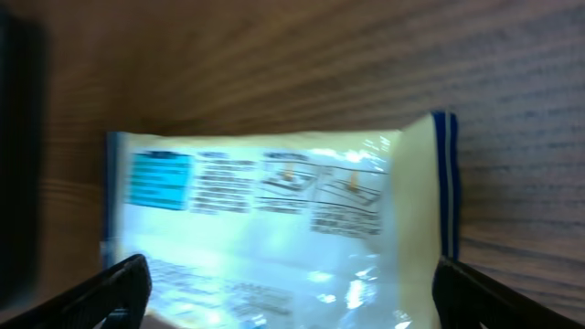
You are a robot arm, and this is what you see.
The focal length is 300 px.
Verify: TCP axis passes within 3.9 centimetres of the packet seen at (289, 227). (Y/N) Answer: Y.
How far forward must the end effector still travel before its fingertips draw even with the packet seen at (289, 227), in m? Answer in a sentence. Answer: The forward offset of the packet seen at (289, 227) from the gripper's fingertips along the gripper's pointing direction is 0.050 metres.
